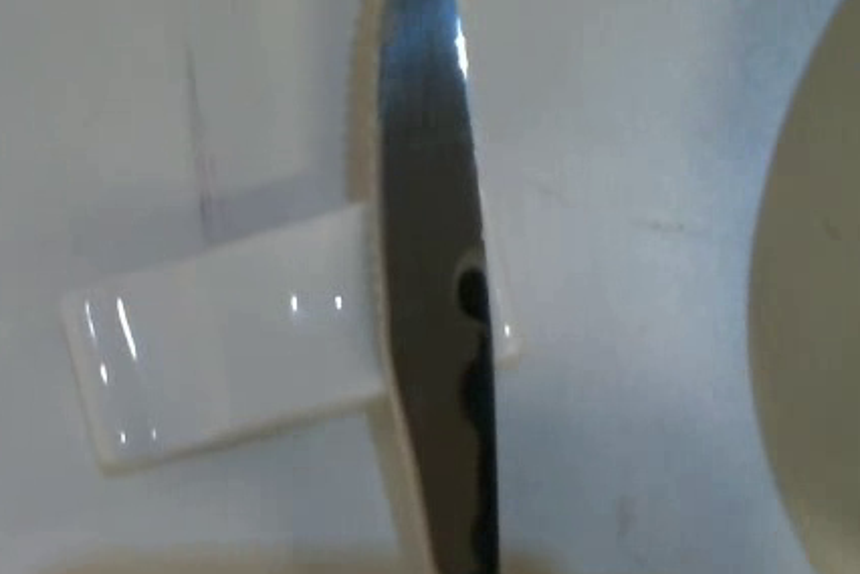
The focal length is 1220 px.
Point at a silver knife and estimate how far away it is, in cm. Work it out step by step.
Location: (435, 330)
Endpoints: (398, 427), (493, 421)
Apparent size = √((493 - 398)² + (427 - 421)²) = 95 px
Real size ≈ 1.5 cm
Distance from the camera = focal length · real size / apparent size = 1220 · 1.5 / 95 = 19.3 cm
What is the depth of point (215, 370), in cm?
21.1
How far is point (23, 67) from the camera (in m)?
0.217
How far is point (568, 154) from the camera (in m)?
0.205
